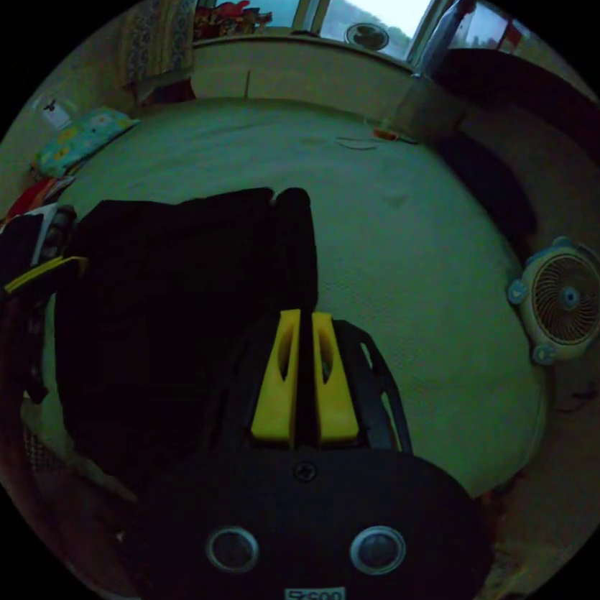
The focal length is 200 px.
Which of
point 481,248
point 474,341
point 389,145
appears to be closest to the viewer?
point 474,341

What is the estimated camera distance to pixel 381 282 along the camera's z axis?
14.17 inches

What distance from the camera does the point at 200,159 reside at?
49.8cm

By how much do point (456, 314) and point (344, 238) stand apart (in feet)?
0.965

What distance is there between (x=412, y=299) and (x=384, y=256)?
10.5cm

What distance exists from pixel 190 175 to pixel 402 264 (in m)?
0.576

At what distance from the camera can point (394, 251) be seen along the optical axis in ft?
1.331

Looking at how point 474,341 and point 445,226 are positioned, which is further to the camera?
point 445,226

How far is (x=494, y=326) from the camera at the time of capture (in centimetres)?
35.8

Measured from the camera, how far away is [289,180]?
1.558 feet

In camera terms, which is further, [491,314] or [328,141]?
[328,141]

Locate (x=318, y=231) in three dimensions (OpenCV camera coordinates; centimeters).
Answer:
(3.6, -13.8, 39.4)

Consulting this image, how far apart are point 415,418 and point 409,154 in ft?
3.791

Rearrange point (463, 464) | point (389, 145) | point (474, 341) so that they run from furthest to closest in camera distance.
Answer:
point (389, 145) → point (474, 341) → point (463, 464)

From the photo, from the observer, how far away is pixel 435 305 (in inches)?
14.01

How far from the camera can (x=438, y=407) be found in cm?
26.0

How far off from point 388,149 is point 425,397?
102.6cm

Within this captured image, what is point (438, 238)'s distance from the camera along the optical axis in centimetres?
46.6

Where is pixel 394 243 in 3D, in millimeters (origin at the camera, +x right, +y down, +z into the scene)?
(212, -130, 417)

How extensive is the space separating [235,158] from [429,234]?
1.950 feet

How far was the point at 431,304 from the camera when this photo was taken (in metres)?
0.355

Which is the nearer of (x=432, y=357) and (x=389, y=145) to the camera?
(x=432, y=357)

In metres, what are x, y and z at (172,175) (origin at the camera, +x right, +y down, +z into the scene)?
(-0.359, -0.353, 0.446)
